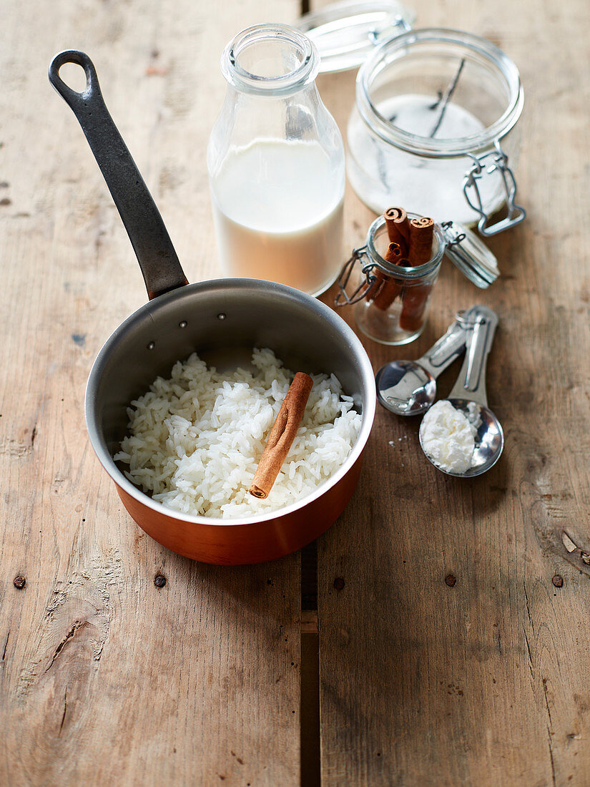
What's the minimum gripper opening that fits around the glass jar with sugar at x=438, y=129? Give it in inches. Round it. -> Just about 4 in.
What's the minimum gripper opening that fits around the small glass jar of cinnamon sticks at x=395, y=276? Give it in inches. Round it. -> Just about 2 in.
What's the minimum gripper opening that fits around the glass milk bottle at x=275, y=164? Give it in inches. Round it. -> Just about 3 in.
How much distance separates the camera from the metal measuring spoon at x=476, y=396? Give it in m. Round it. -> That's 0.54 m.
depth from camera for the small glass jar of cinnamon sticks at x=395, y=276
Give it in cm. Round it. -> The depth is 52 cm.
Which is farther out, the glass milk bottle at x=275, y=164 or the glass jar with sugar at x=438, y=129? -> The glass jar with sugar, by depth.
